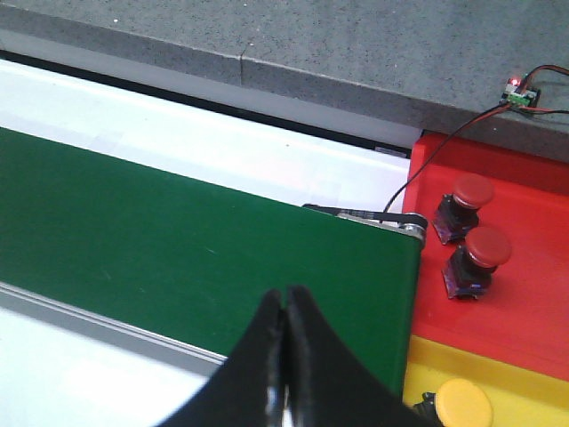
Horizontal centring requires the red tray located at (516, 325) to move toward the left.
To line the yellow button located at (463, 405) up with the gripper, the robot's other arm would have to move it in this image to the left.
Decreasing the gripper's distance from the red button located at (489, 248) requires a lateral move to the right.
